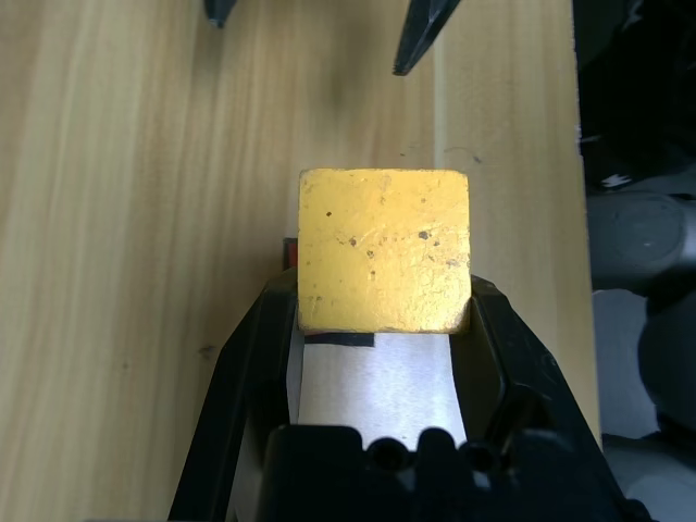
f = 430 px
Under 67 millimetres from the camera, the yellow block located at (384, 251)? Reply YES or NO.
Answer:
NO.
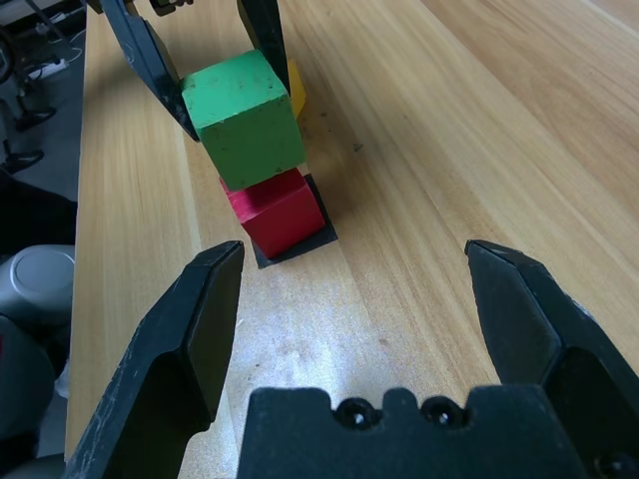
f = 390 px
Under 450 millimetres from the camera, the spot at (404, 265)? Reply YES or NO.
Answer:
YES.
